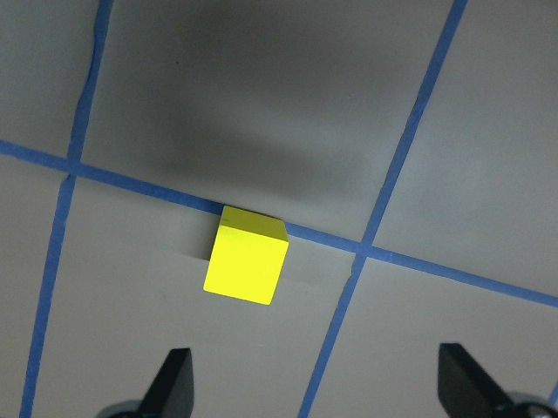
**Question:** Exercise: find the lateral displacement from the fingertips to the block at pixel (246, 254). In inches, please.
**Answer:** Looks like 1.5 inches left.

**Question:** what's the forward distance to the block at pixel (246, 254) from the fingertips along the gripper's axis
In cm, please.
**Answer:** Roughly 11.7 centimetres ahead of the tips.

